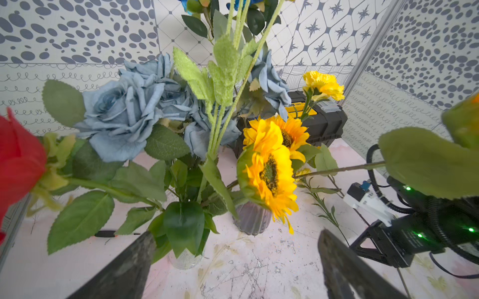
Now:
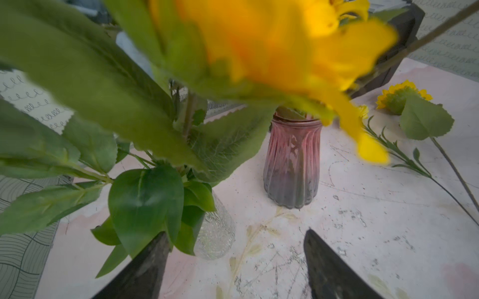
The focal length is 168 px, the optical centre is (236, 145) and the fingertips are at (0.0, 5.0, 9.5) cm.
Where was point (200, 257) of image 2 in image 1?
[174, 267]
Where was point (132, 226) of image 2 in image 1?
[177, 237]
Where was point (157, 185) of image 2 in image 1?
[190, 214]
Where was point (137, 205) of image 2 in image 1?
[179, 225]
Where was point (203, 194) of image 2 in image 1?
[209, 221]
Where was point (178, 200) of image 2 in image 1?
[201, 224]
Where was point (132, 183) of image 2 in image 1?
[177, 211]
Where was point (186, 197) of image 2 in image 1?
[205, 223]
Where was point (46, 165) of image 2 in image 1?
[138, 196]
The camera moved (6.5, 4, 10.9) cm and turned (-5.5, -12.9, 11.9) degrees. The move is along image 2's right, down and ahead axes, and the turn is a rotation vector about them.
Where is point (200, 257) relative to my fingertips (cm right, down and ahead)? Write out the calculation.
Match in image 1: (174, 267)
Lens distortion: small
With the camera's turn undone = (174, 267) rotated by (5.5, 12.9, -11.9) degrees = (238, 245)
Parallax in x = 238 - 200 = 38 px
Pixels from centre = 238 - 236 = 2 px
Depth = (focal length · move right - pixels from centre · move ahead) / parallax = (168 · 6.5 - 2 · 10.9) / 38 = (1092 - 21.8) / 38 = 1070.2 / 38 = 28.2 cm
Right of the camera ≈ -5.9 cm
Down from the camera ≈ 17.7 cm
From the fingertips = (right, down, depth) - fingertips = (-5.9, 17.7, 28.2) - (0.0, 5.0, 9.5) = (-5.9, 12.7, 18.7) cm
Between the fingers? no
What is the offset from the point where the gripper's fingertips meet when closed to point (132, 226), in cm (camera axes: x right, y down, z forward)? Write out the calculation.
Match in image 1: (177, 237)
Lens distortion: small
With the camera's turn undone = (177, 237) rotated by (5.5, 12.9, -11.9) degrees = (235, 220)
Parallax in x = 235 - 132 = 103 px
Pixels from centre = 235 - 236 = -1 px
Depth = (focal length · move right - pixels from centre · move ahead) / parallax = (168 · 6.5 - (-1) · 10.9) / 103 = (1092 - (-10.9)) / 103 = 1102.9 / 103 = 10.7 cm
Right of the camera ≈ -6.6 cm
Down from the camera ≈ 4.8 cm
From the fingertips = (right, down, depth) - fingertips = (-6.6, 4.8, 10.7) - (0.0, 5.0, 9.5) = (-6.6, -0.2, 1.2) cm
Between the fingers? no
